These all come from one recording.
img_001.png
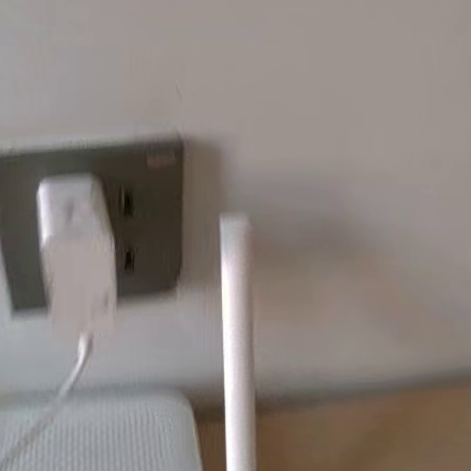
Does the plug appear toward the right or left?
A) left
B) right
A)
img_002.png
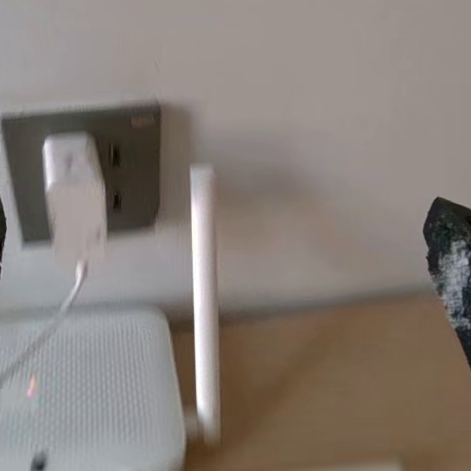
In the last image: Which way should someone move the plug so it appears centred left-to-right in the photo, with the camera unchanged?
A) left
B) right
B)
